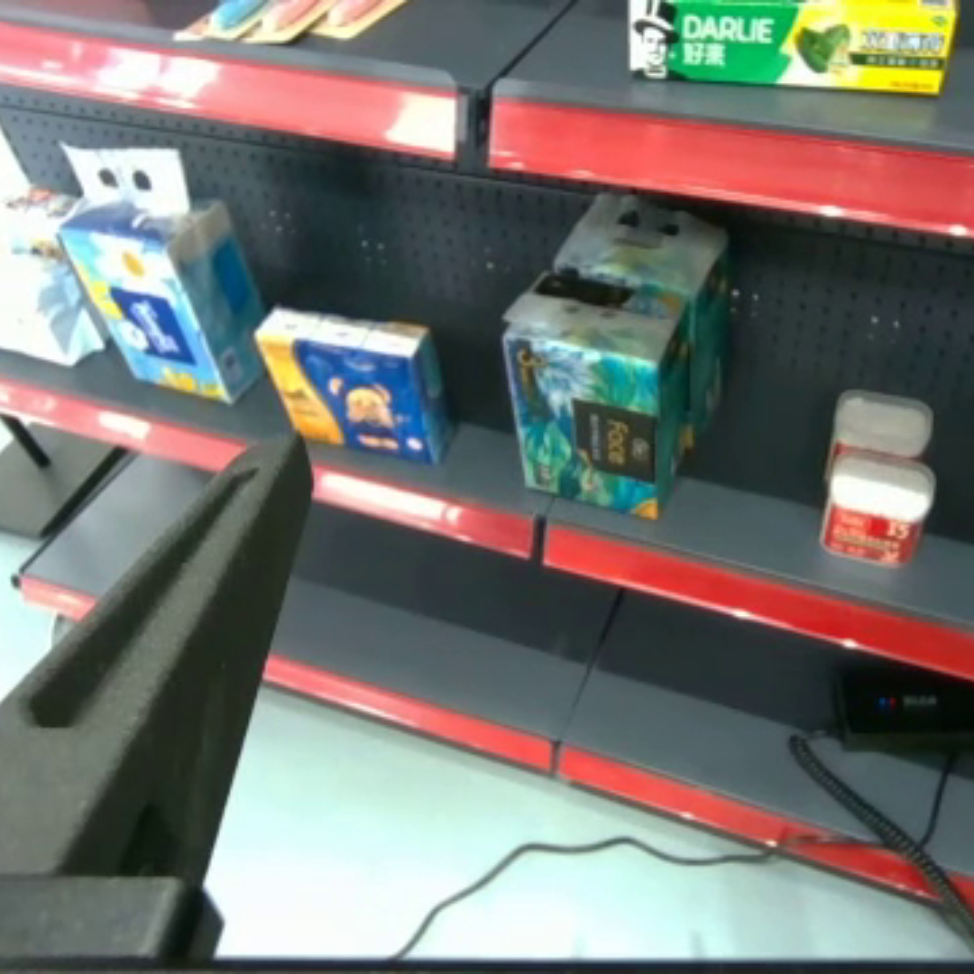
**Question:** Does the teal box located at (163, 269) fit in 14 inches of space side to side? Answer yes or no.
**Answer:** Yes.

